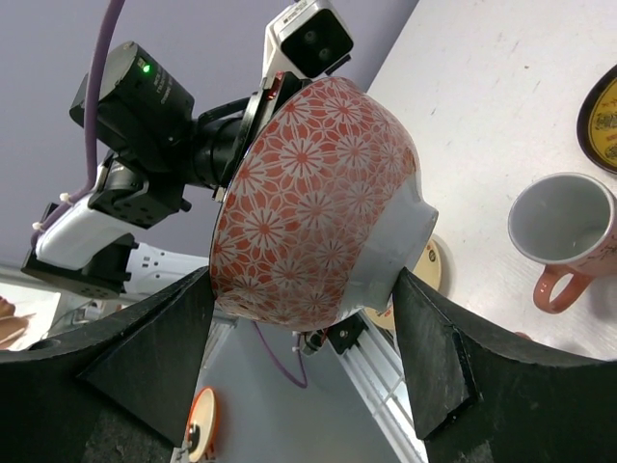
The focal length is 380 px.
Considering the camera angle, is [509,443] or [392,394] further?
[392,394]

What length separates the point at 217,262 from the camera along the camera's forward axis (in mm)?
137

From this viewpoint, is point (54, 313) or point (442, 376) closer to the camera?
point (442, 376)

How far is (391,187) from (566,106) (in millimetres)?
431

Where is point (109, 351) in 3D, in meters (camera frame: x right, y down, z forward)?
(-0.042, 0.025, 0.075)

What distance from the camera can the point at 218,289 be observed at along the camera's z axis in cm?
14.4

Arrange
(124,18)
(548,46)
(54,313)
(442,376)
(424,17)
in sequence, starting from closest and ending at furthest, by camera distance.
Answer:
(442,376) → (548,46) → (124,18) → (424,17) → (54,313)

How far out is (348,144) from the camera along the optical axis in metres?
0.13

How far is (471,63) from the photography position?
594 mm

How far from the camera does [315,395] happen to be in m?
0.63

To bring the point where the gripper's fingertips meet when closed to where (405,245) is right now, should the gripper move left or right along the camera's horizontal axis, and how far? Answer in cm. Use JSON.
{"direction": "right", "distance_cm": 4.0}

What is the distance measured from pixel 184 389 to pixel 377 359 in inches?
18.84

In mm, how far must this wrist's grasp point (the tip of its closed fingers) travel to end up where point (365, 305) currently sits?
29

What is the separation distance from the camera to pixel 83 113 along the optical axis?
0.25 metres

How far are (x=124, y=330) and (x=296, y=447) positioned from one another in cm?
64.5

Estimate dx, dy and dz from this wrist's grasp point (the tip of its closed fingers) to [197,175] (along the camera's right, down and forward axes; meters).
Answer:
(-0.086, -0.060, 0.141)

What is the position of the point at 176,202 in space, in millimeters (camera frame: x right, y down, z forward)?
(-122, -24, 330)

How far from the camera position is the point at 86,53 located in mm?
611

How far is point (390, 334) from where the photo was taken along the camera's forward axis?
549 mm

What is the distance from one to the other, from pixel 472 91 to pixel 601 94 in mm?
189

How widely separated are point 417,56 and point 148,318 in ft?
2.44

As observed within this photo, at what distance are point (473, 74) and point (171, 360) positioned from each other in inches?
24.43

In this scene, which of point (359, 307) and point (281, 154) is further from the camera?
point (359, 307)

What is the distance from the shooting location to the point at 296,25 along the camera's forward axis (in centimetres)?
25.6

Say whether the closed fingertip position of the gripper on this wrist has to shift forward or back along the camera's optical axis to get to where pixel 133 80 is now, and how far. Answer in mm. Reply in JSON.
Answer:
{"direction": "forward", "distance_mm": 87}

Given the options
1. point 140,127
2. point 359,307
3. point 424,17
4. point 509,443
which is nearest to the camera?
point 509,443

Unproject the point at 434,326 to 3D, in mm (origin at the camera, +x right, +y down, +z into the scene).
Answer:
(30, 25, 95)
